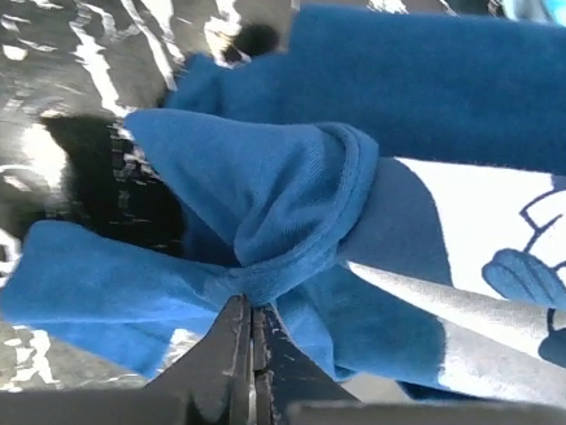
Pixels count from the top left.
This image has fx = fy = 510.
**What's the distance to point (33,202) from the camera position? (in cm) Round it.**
26 cm

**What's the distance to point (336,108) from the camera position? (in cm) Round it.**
22 cm

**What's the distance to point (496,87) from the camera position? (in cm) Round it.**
18 cm

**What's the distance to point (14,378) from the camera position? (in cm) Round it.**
27 cm

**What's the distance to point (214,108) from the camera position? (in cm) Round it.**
28 cm

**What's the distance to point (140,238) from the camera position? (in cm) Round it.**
29 cm

